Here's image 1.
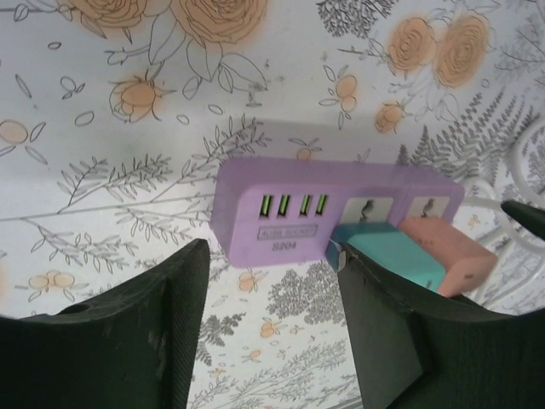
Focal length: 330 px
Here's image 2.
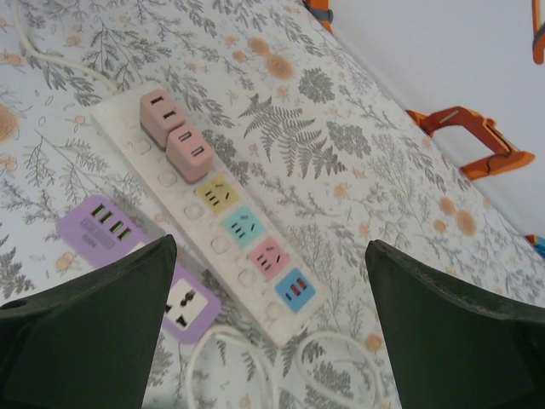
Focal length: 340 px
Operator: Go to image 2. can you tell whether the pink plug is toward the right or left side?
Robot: Left
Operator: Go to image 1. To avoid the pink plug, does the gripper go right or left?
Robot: Left
